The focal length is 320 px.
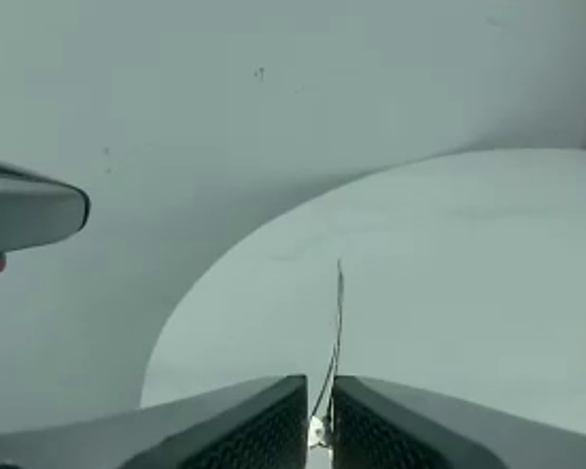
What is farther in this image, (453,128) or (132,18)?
(453,128)

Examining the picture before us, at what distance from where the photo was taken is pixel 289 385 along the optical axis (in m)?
0.104

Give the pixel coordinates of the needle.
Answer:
[336, 327]

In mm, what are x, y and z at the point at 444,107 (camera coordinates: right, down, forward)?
(331, -280, 630)

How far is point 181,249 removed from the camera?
523 mm

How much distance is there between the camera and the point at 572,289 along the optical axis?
0.290 metres

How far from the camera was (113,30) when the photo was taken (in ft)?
1.147

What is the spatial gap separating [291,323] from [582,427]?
27.0cm

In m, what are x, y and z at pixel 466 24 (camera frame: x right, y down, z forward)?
(0.364, -0.451, 0.553)

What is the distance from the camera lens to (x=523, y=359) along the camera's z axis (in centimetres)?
23.6

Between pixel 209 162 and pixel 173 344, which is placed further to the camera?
pixel 209 162

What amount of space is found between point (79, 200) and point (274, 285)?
25.0 cm

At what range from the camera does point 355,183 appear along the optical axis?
582mm

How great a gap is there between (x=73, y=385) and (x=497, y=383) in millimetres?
684

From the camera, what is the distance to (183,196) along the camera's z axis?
0.490m

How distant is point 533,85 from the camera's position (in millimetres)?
729

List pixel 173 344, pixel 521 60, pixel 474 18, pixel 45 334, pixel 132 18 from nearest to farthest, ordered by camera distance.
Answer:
pixel 173 344 < pixel 132 18 < pixel 45 334 < pixel 474 18 < pixel 521 60

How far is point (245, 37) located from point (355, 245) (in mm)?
338
